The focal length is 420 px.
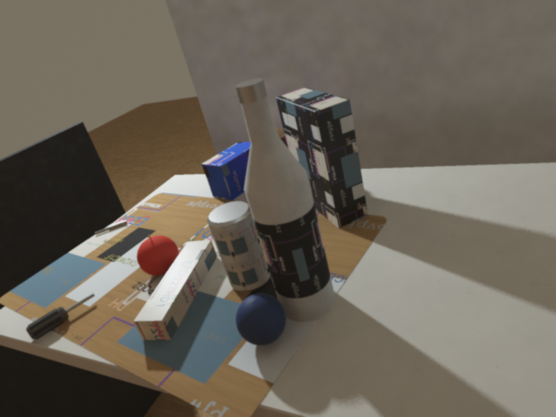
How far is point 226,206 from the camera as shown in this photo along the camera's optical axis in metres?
0.612

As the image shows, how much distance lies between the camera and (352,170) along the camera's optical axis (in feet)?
2.239

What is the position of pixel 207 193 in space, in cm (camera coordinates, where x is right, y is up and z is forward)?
(-16.5, 3.5, 98.3)

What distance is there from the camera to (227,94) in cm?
119.5

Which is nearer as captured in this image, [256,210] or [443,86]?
[256,210]

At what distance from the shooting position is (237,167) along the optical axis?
91.0 centimetres

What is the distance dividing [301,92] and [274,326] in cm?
42.3

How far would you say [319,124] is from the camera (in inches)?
24.78

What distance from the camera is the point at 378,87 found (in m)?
1.009

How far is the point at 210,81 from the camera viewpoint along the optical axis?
1197 mm

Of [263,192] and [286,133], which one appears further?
[286,133]

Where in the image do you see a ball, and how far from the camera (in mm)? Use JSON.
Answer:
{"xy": [260, 319], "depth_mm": 490}

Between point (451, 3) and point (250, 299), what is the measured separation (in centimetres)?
74.4

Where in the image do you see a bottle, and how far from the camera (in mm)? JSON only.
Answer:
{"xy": [284, 213], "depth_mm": 466}

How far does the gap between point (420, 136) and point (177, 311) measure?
0.732 m

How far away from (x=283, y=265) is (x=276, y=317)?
61 mm

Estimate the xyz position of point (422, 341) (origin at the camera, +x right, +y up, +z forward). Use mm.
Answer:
(162, -150, 473)

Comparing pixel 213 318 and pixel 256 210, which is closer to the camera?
pixel 256 210

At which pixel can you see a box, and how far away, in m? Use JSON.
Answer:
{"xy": [228, 171], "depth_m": 0.892}

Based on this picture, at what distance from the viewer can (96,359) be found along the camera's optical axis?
575mm
